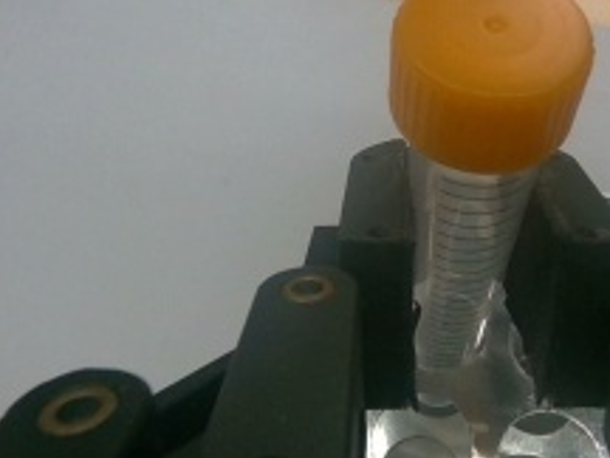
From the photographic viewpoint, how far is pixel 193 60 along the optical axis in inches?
11.31

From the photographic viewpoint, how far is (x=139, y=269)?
231 millimetres

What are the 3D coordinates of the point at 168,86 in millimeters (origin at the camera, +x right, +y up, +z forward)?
(-58, 63, 281)

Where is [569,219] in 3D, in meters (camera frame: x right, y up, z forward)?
(0.034, 0.001, 0.076)

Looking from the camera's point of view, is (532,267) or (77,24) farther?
(77,24)

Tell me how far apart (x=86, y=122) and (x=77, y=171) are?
0.086ft

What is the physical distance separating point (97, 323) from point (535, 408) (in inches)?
6.18

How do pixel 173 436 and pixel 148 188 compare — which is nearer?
pixel 173 436

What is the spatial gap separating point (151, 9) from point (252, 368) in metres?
0.283

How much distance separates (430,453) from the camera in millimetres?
111

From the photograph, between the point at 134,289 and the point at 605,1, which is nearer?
the point at 134,289

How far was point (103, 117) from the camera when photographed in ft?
0.904

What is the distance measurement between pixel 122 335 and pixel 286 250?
0.197 feet

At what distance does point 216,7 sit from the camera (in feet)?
1.008

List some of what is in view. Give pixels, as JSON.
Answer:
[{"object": "held tube", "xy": [481, 145]}]

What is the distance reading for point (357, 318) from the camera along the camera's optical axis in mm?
71

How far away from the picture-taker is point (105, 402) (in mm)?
65

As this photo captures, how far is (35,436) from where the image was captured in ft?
0.201
